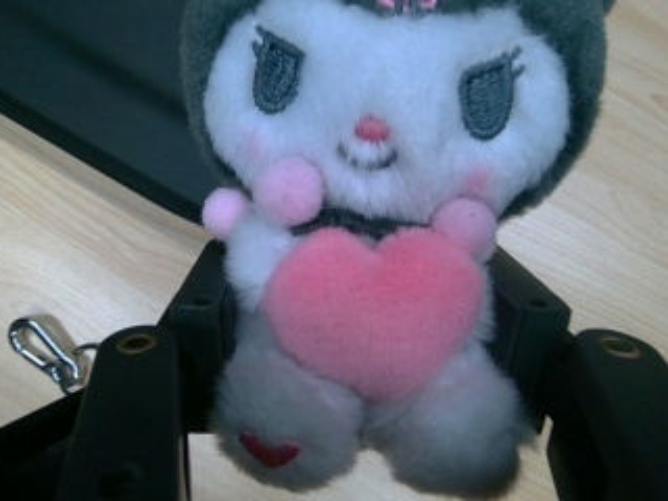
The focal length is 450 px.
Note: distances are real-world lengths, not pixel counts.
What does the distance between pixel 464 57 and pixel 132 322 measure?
23.7 centimetres

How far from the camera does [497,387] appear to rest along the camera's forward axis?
73 mm

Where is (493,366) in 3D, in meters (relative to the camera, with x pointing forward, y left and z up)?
(0.078, -0.027, -0.020)

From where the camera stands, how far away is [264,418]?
0.07 meters

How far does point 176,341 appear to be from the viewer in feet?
0.23

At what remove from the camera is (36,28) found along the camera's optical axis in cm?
25.6

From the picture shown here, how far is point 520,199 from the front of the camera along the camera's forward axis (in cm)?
7.8

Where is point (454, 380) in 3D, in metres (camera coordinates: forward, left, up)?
(0.071, -0.018, -0.020)

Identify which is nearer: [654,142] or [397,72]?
[397,72]

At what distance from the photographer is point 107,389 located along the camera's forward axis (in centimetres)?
5.8

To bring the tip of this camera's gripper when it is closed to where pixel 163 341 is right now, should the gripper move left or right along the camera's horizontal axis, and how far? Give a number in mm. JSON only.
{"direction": "left", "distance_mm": 29}

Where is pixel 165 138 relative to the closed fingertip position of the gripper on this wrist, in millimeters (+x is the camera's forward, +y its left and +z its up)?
(143, 100, 73)

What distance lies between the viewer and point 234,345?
79 mm

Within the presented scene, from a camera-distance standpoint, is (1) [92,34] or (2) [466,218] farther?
(1) [92,34]

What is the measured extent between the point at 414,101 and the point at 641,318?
0.853 feet

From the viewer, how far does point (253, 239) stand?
0.08 metres

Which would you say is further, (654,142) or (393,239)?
(654,142)

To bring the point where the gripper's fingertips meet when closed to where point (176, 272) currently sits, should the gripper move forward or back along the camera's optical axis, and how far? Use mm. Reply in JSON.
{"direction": "forward", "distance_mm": 139}

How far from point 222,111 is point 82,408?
0.05 meters

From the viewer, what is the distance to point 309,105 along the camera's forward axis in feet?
0.22

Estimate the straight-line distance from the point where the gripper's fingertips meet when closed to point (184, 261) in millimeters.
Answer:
165

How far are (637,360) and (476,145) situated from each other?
39 mm

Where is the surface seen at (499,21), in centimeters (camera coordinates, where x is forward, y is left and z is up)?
(6.4, -2.3, 3.2)

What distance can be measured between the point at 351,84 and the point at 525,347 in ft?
0.17
